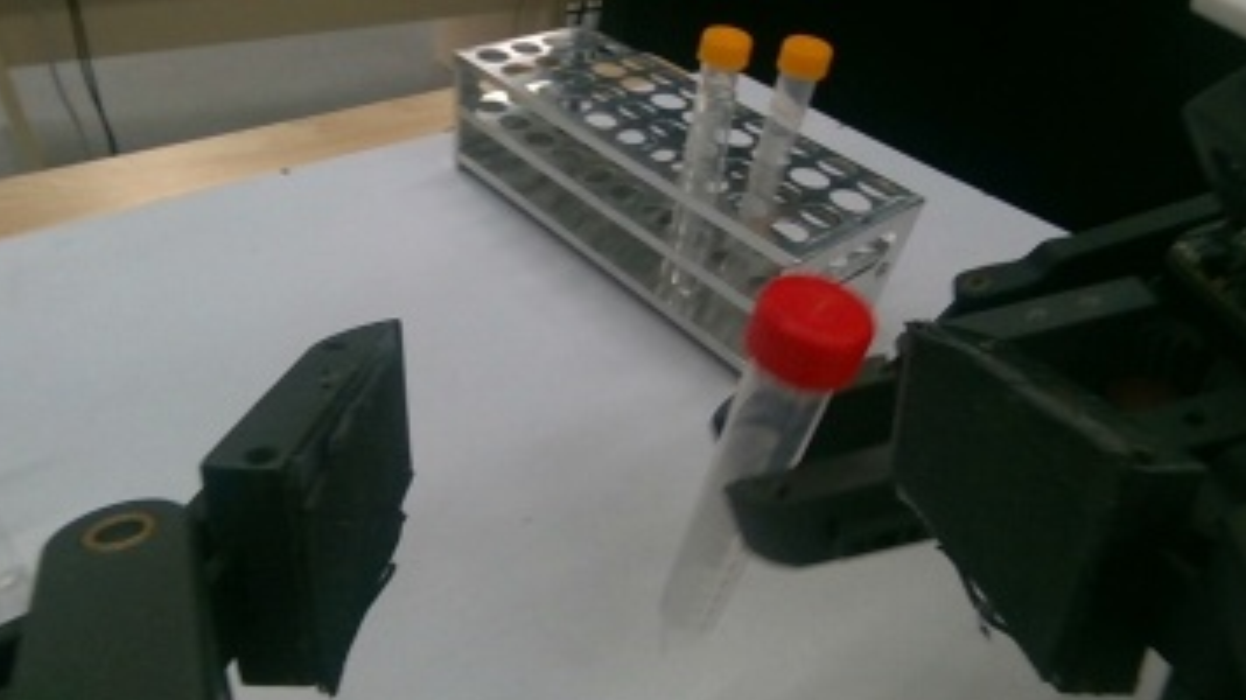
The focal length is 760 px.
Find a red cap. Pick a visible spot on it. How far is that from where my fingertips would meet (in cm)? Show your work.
Where the fingertips would meet: at (641, 373), depth ≈ 11.2 cm
Red cap: at (806, 337), depth ≈ 13.0 cm
Ahead = object depth − fingertip depth = 13.0 − 11.2 = 1.8 cm
Right of the fingertips ≈ 3.0 cm
Down from the fingertips ≈ -0.6 cm
Straight-line distance = √(ahead² + right² + down²) = √(1.8² + 3.0² + (-0.6)²) = 3.5 cm
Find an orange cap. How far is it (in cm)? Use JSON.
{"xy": [726, 47], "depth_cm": 32.1}
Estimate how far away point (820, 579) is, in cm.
27.6
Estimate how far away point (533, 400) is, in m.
0.330
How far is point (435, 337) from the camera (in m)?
0.353
